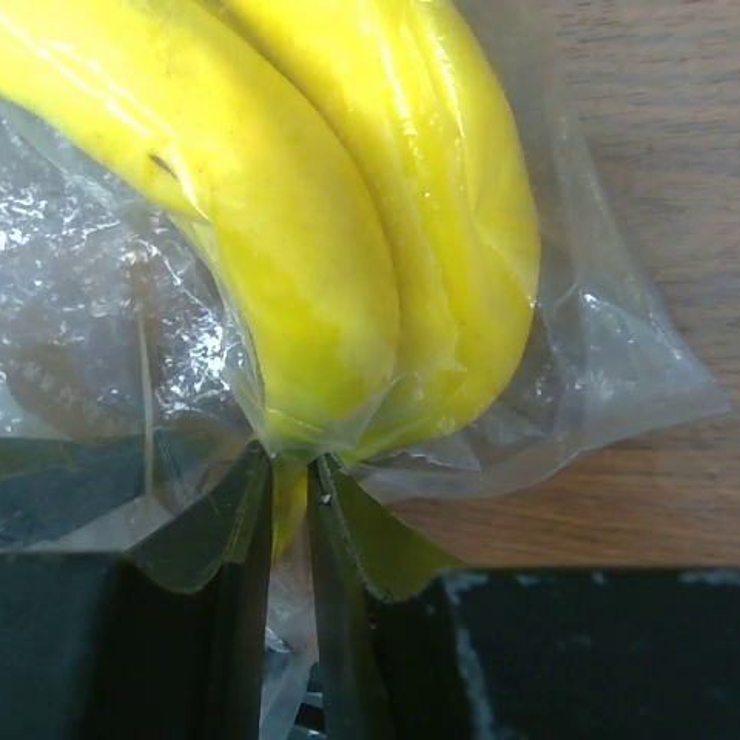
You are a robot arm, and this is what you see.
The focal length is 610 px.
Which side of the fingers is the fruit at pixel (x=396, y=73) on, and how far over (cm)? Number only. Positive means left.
-2.2
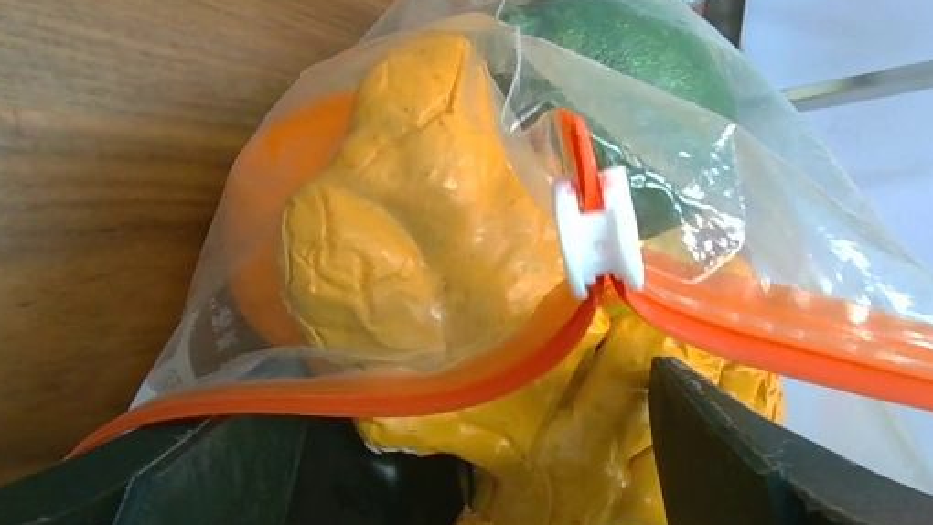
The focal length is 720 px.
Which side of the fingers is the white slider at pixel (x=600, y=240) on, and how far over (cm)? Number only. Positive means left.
-2.1
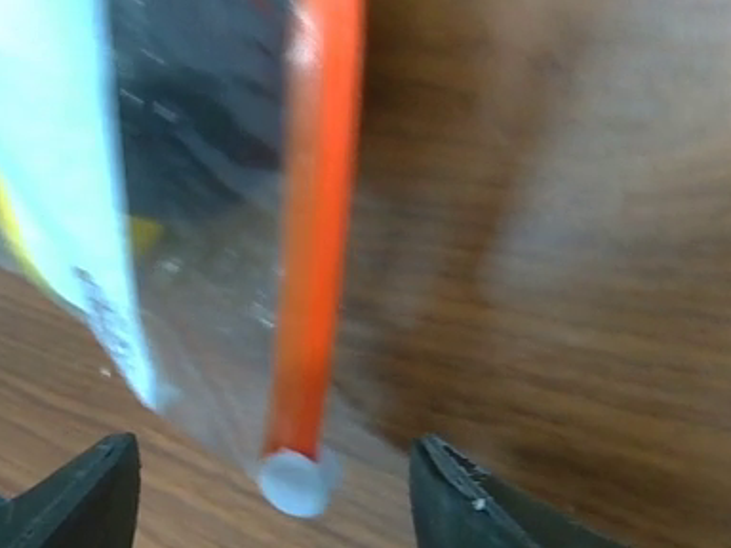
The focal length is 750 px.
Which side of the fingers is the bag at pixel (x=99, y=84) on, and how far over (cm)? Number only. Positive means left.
+2.5
